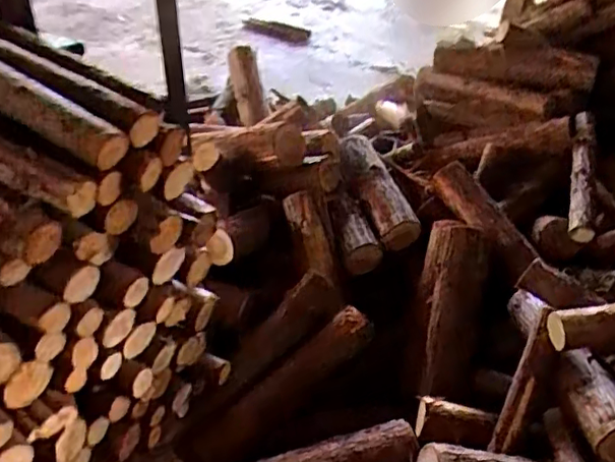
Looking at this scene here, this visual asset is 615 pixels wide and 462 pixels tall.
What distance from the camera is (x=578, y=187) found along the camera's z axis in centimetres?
170.3

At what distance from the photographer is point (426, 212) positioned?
76.56 inches

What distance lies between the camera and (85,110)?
1039mm

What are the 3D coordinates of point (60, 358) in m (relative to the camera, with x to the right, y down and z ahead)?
(-0.436, 0.225, 1.075)

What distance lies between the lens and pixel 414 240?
1713mm

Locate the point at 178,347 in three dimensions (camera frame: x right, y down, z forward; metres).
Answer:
(-0.273, 0.246, 1.284)

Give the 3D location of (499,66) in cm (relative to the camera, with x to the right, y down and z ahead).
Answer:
(66.8, -57.1, 210.7)

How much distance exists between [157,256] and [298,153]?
0.938m

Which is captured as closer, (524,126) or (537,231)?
(537,231)

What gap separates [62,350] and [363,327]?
2.554 ft

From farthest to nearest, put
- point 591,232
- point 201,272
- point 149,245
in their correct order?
point 591,232
point 201,272
point 149,245

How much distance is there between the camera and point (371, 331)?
5.287 ft

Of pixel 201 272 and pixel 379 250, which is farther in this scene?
pixel 379 250

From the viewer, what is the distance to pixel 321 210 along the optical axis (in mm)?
1847

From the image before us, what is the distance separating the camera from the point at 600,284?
1582 mm

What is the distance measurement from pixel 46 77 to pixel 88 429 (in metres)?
0.688

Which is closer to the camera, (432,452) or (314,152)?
(432,452)

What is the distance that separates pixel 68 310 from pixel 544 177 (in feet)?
4.947

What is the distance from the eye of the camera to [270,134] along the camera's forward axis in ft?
5.831

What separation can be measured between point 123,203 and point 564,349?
913 mm

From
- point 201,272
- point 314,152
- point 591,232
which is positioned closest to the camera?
point 201,272

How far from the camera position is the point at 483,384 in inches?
59.26

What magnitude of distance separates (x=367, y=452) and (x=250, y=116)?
152.4cm
